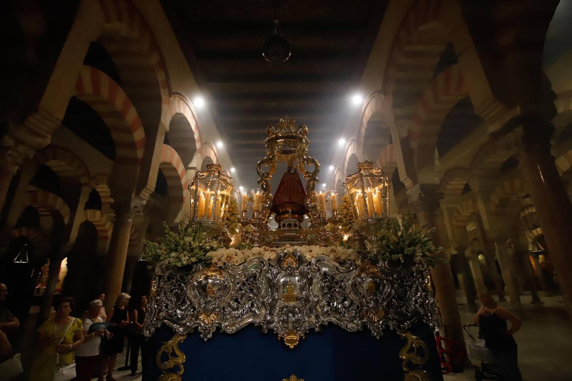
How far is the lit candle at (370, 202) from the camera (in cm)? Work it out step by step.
Edges: (368, 191), (372, 217)
Real span ≈ 27.6 cm
Span in pixels = √((372 − 368)² + (217 − 191)²) = 26 px
Focal length ≈ 280 px
Distance from the camera = focal length × real span ÷ span in pixels = 280 × 27.6 ÷ 26 = 297.2 cm
